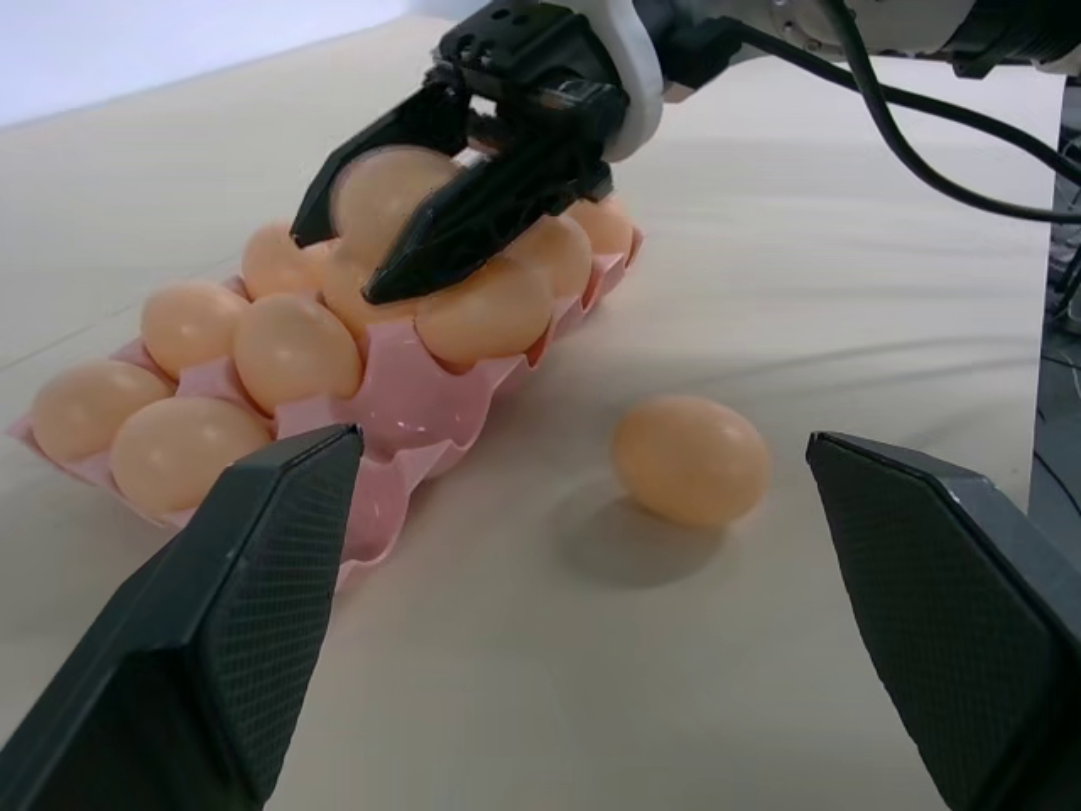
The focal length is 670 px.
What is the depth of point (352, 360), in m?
0.206
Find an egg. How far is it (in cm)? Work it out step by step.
Position in the image: (688, 457)
Opposite edges: (617, 429), (763, 492)
Span in the image = √((763 − 617)² + (492 − 429)²) = 159 px
Actual span ≈ 4.5 cm
Distance = focal length × actual span ÷ span in the image = 670 × 4.5 ÷ 159 = 19.0 cm
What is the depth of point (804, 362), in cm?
27.5
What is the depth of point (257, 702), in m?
0.066
